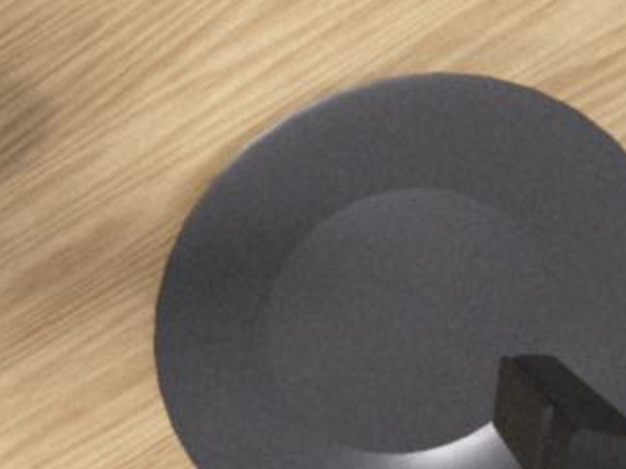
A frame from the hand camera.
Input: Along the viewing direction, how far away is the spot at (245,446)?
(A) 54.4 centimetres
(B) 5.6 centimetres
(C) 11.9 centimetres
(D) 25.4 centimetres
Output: (D)
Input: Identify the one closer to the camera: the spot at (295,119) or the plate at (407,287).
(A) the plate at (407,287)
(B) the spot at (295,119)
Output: (B)
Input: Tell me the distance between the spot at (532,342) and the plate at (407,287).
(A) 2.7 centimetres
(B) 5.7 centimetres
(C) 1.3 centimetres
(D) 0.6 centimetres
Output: (B)
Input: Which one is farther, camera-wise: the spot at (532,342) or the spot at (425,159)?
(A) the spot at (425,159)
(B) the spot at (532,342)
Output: (B)
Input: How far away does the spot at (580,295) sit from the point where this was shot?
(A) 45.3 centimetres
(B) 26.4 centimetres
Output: (B)
